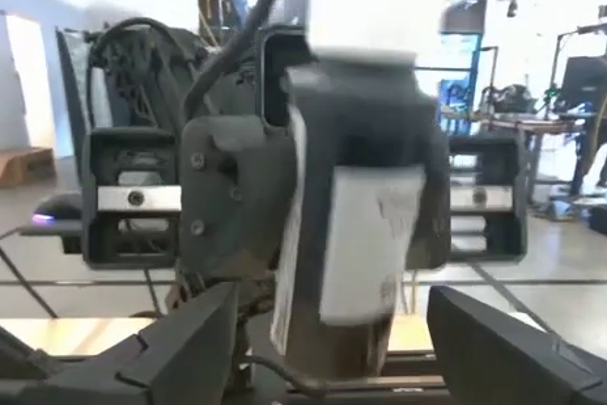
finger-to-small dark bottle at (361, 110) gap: 1.9 in
